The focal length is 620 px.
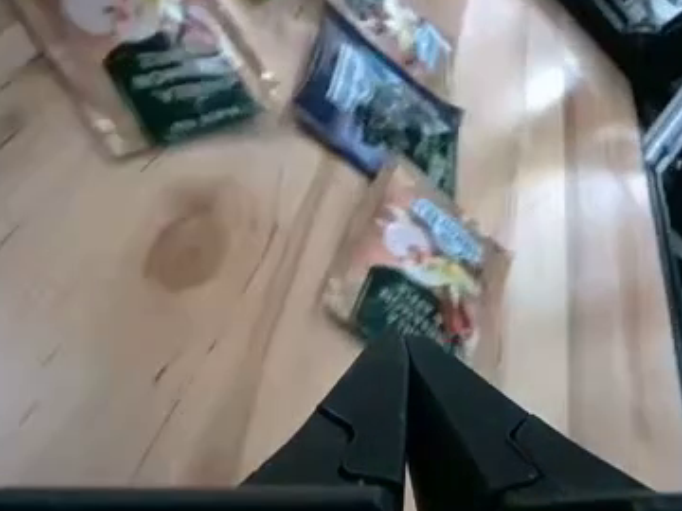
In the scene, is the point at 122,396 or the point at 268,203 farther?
the point at 268,203

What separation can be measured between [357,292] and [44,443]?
95mm

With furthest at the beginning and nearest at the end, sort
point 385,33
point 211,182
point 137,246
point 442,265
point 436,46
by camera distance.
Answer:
point 436,46 → point 385,33 → point 442,265 → point 211,182 → point 137,246

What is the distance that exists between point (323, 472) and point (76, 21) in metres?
0.15

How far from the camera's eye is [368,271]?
0.628ft

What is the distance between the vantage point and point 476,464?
64 mm

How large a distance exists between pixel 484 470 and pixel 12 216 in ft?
0.37

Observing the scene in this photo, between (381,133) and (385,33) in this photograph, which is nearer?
(381,133)

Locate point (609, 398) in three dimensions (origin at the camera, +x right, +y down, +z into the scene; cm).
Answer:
(11.3, 6.0, 25.5)

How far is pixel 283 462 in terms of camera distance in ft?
0.20

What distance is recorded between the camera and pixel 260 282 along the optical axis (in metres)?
0.17

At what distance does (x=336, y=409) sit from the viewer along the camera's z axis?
0.07 metres

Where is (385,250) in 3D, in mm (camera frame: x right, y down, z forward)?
(15, -2, 199)

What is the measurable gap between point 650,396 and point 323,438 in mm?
264

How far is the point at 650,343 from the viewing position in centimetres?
30.8

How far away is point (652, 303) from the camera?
1.084 ft

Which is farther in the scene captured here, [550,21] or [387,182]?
[550,21]

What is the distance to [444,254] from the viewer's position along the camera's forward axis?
0.21m

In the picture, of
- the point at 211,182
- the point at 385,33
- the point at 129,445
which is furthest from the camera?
the point at 385,33

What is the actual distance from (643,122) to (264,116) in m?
0.39

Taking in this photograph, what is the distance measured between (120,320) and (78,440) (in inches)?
1.06

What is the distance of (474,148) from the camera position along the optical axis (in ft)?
0.91

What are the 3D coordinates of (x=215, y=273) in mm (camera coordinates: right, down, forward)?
(-32, 5, 157)
